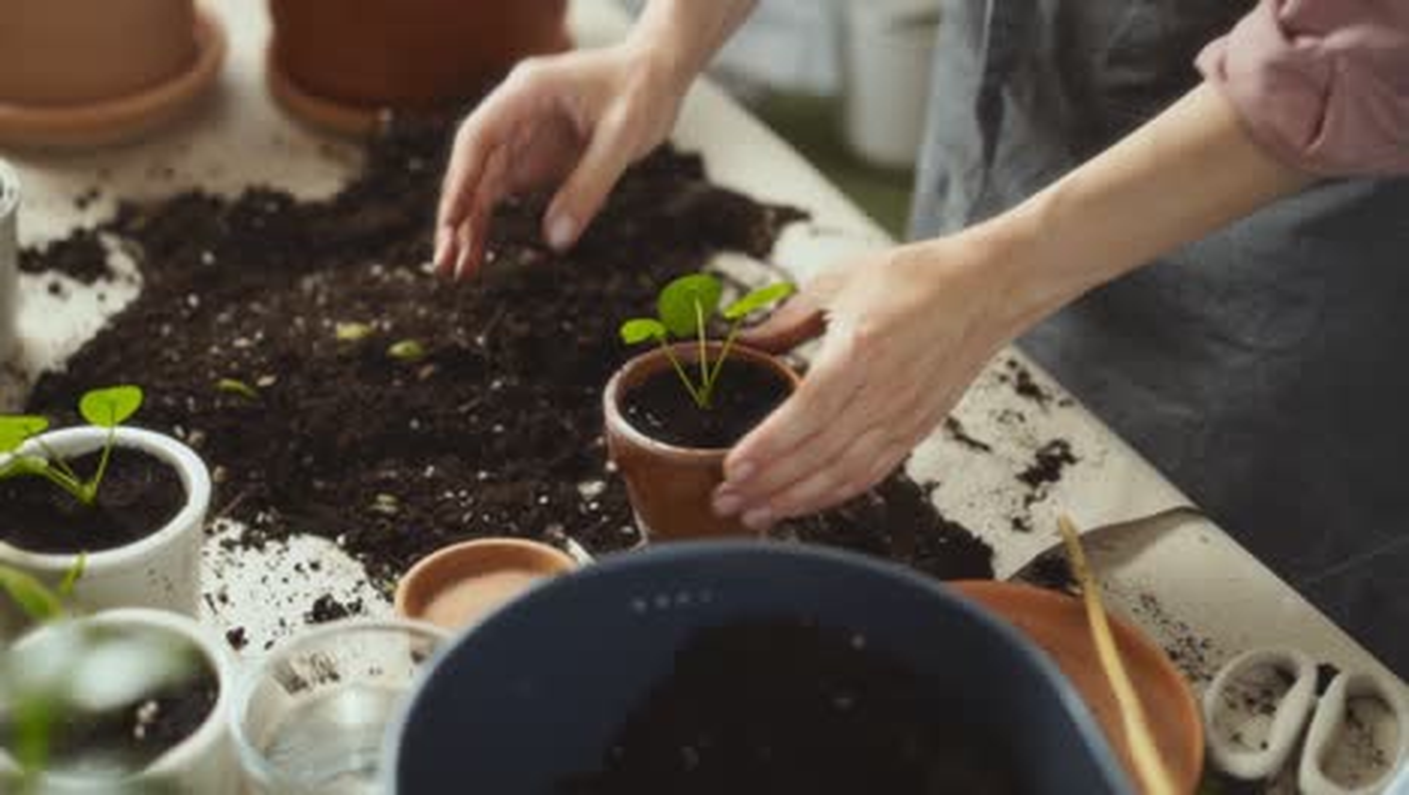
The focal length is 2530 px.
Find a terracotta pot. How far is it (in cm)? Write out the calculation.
Position in the image: (666, 465)
Endpoints: (672, 347), (672, 540)
Span in the image = 540 - 347 = 193 px
Physical span ≈ 9.9 cm
Depth = focal length × physical span / span in the image = 2530 × 9.9 / 193 = 129.8 cm
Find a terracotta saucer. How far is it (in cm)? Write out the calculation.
Position in the image: (474, 579)
Endpoints: (395, 603), (564, 552)
Span in the image = √((564 - 395)² + (603 - 552)²) = 177 px
Physical span ≈ 8.9 cm
Depth = focal length × physical span / span in the image = 2530 × 8.9 / 177 = 127.2 cm
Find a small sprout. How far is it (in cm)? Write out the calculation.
Position in the image: (693, 320)
Endpoints: (630, 344), (790, 284)
Span in the image = √((790 - 630)² + (344 - 284)²) = 171 px
Physical span ≈ 9.3 cm
Depth = focal length × physical span / span in the image = 2530 × 9.3 / 171 = 137.6 cm
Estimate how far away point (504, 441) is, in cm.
144.8
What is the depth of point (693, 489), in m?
1.296
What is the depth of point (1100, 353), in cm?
162.4
